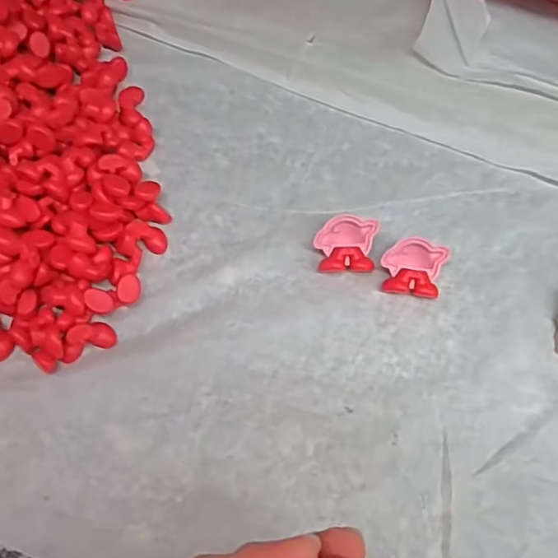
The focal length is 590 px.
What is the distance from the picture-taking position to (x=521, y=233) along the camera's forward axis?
0.361 metres

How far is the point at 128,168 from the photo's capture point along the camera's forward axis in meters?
0.348

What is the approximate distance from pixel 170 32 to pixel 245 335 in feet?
0.732

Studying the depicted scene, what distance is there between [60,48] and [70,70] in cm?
1.9

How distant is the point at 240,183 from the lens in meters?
0.371

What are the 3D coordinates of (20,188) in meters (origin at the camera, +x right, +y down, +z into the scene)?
(-0.147, -0.051, 0.334)

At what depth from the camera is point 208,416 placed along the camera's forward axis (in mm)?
317

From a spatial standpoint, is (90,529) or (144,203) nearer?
(90,529)

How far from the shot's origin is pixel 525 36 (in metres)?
0.395

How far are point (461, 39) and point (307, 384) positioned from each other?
245mm

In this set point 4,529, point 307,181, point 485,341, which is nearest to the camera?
point 4,529

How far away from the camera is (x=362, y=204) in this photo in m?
0.367

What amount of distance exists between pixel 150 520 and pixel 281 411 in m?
0.086

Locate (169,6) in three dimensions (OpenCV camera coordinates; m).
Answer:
(-0.076, -0.189, 0.407)

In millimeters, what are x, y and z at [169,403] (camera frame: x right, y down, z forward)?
(-59, 67, 318)

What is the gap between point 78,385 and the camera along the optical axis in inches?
12.65

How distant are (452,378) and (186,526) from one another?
162 millimetres

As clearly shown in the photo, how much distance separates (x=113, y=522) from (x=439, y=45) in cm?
34.3

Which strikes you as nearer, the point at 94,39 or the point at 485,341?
the point at 485,341

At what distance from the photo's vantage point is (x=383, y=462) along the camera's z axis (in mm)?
310

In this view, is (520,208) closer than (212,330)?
No

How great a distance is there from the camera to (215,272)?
0.348 meters

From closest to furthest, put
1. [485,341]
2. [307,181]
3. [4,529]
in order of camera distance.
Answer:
[4,529] → [485,341] → [307,181]
